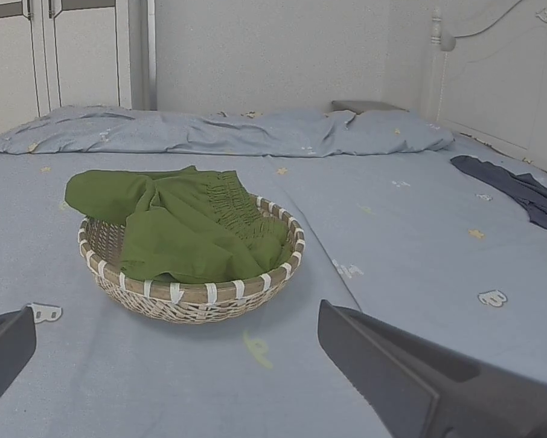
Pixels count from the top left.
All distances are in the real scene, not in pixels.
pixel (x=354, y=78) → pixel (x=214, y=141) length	1474 millimeters
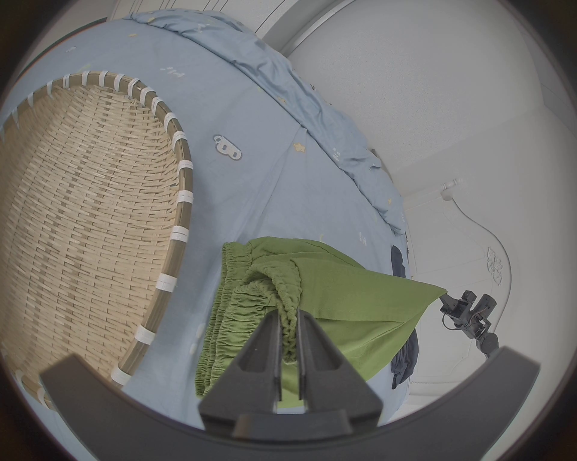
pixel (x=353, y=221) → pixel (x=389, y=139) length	1376 millimeters
